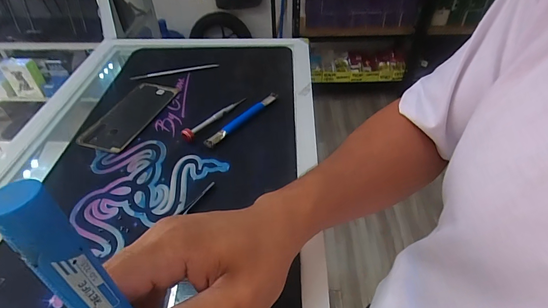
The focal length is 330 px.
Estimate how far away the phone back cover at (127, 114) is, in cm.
47.5
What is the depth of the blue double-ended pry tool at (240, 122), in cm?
45.0
